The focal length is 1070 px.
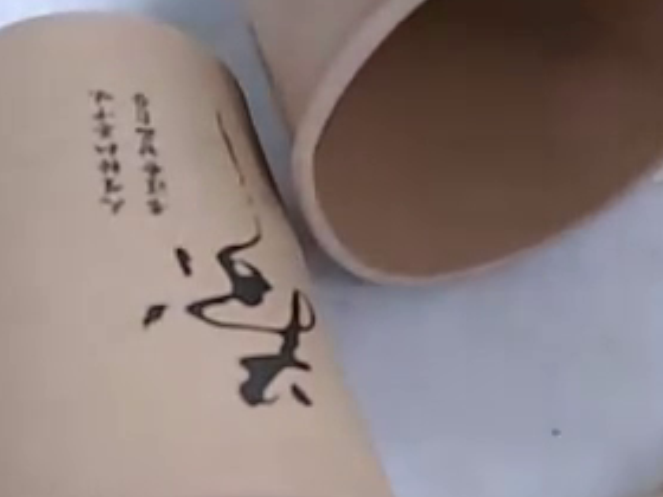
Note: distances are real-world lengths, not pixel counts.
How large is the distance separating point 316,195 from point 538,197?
0.055 metres

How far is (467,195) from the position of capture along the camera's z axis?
0.619 feet

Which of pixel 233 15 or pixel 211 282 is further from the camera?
pixel 233 15

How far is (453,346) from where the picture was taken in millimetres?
182

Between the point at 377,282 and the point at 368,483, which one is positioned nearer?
the point at 368,483

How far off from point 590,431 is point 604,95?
58 millimetres

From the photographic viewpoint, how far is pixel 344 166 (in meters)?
0.184

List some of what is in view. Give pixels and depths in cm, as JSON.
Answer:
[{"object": "printed tan paper cup", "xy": [114, 339], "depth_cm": 11.9}]

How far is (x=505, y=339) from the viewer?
181 millimetres

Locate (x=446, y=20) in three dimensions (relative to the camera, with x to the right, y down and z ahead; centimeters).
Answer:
(2.2, -4.3, 20.7)

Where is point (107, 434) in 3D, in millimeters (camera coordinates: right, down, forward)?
(-23, 19, 107)

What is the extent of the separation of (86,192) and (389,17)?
0.043 meters

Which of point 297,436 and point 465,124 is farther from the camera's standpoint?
point 465,124

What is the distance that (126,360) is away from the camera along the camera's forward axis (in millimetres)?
117

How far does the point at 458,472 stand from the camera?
6.76 inches

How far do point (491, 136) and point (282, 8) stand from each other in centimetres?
5.6

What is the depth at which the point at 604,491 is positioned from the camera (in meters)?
0.168

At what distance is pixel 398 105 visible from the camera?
0.655 ft
